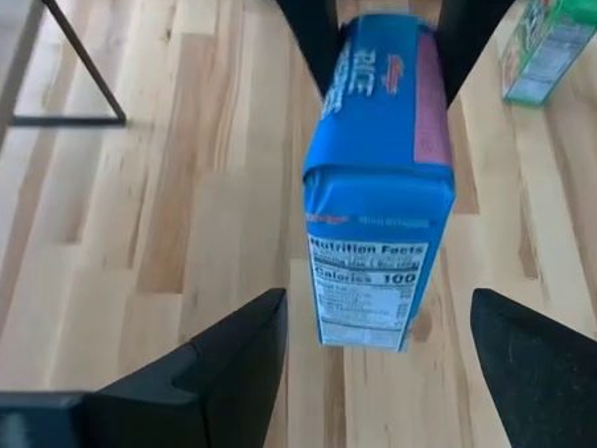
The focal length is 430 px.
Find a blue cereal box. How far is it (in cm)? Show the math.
Location: (377, 173)
Opposite edges: (304, 182), (453, 182)
Size in pixels = 453 - 304 = 149 px
Physical size ~ 3.8 cm
Distance = focal length * physical size / size in pixels = 430 * 3.8 / 149 = 11.0 cm
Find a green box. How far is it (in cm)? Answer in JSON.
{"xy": [561, 19], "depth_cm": 36.5}
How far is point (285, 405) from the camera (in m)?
0.33
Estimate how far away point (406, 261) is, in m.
0.13
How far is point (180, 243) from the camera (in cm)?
37.1
